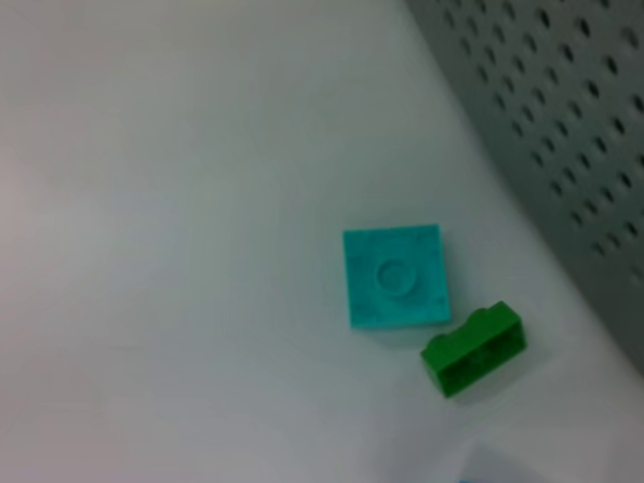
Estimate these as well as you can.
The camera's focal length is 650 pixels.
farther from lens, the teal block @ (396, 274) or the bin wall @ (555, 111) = the teal block
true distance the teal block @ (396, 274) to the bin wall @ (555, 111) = 7.2 centimeters
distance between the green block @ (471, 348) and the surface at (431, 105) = 9.1 centimeters
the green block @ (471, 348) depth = 20.0 centimeters
